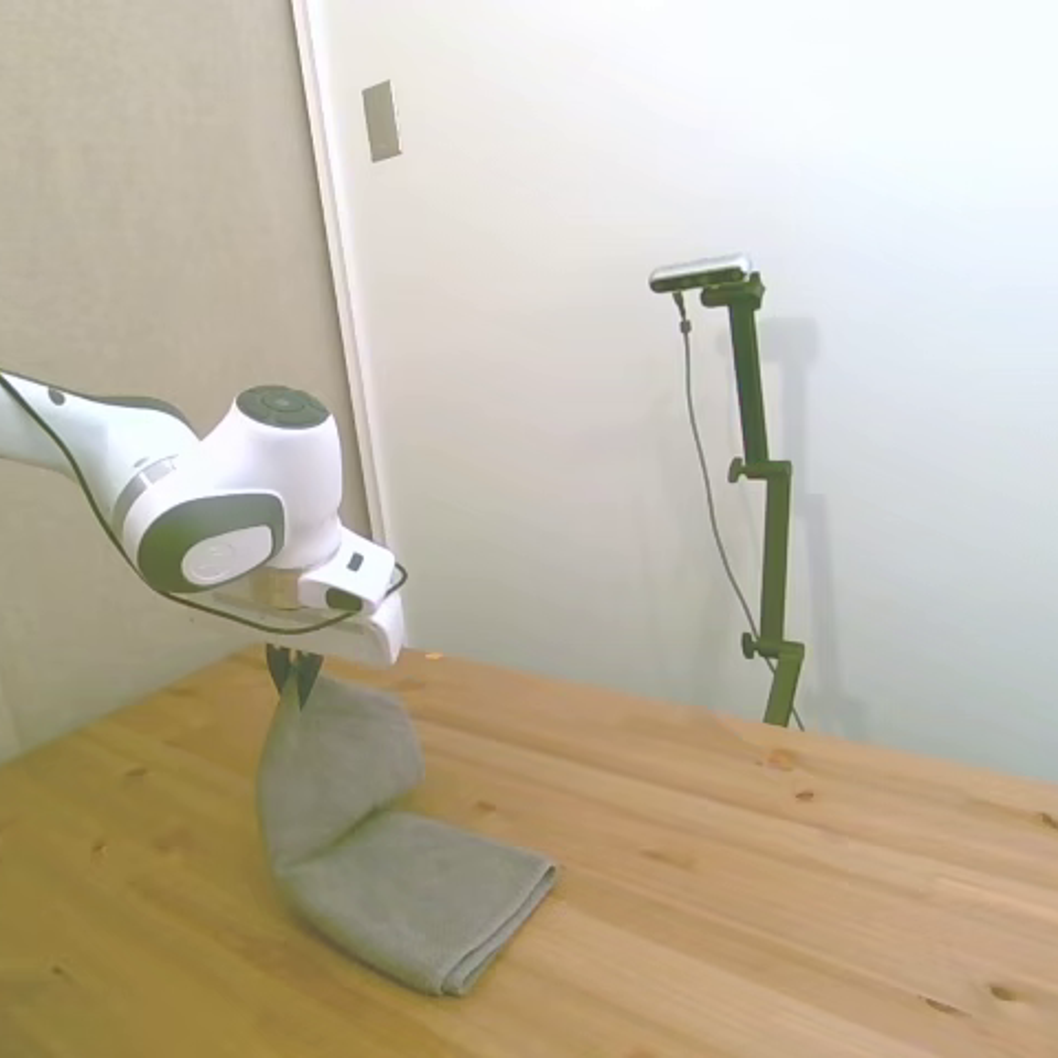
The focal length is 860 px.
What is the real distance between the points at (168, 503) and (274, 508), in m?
0.075
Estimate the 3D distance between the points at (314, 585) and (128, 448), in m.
0.178
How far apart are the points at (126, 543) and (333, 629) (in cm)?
21.0
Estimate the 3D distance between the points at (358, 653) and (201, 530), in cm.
22.7
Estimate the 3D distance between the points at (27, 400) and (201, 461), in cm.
12.5
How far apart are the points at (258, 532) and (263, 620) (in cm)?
17.2
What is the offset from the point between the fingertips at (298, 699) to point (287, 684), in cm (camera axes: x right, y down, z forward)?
-0.6, -2.1, -2.9
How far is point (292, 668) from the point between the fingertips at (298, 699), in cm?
5.4
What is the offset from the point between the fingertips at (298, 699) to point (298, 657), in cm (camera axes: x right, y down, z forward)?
0.9, -5.1, -5.8
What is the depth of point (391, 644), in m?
0.750
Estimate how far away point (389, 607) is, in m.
0.742
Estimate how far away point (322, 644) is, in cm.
77.5
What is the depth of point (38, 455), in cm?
62.9
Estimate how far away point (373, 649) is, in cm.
76.2
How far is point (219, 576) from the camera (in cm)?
62.9
